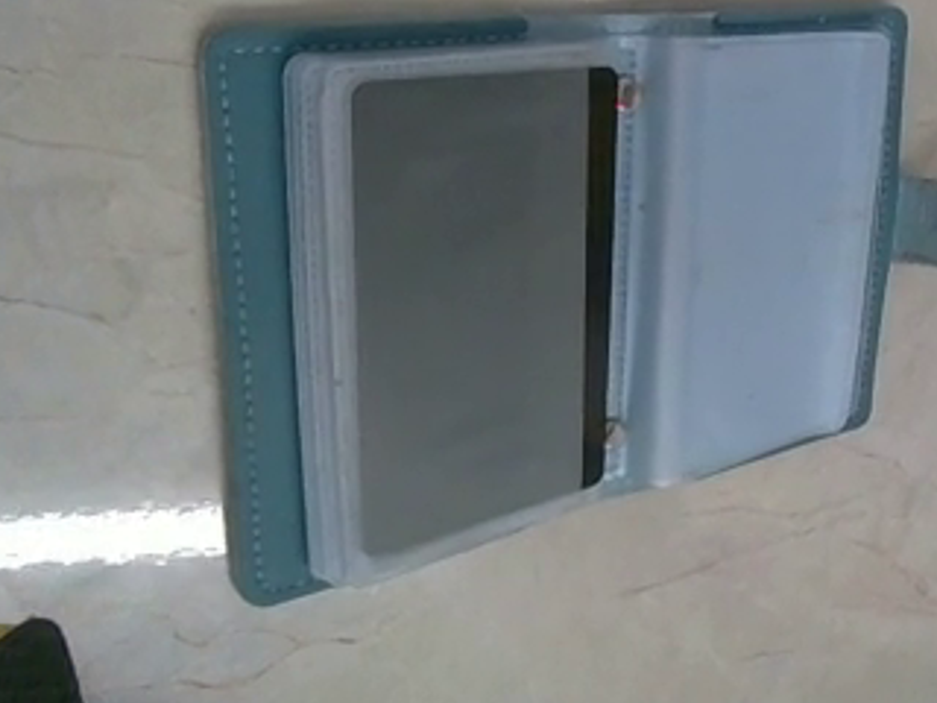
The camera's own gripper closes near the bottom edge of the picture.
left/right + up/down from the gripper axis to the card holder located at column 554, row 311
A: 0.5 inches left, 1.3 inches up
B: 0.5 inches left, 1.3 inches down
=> B
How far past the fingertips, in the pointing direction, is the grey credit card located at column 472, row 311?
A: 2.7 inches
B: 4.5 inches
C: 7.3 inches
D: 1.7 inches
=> B
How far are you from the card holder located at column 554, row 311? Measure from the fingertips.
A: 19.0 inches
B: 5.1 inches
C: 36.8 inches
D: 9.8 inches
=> B
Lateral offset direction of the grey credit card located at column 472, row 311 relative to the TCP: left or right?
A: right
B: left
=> B
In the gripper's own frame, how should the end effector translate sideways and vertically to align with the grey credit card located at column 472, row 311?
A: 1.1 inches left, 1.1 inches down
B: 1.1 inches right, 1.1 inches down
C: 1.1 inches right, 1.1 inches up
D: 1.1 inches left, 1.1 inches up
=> A
